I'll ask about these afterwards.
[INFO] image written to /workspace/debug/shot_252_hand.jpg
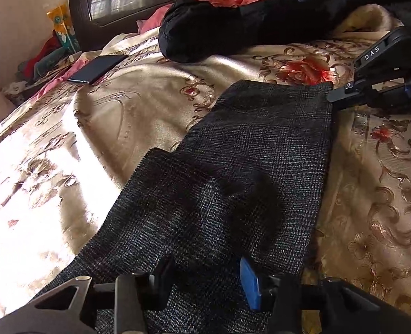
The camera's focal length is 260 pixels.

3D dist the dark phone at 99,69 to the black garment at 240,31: 56.1 centimetres
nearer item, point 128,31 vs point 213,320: point 213,320
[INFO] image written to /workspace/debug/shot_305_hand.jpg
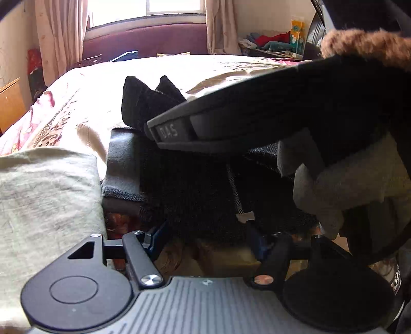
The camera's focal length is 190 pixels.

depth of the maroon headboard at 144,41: 159.3 centimetres
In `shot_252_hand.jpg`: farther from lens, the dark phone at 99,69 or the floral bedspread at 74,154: the dark phone
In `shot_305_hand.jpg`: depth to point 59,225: 10.9 centimetres
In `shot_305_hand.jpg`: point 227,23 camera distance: 160.6 centimetres
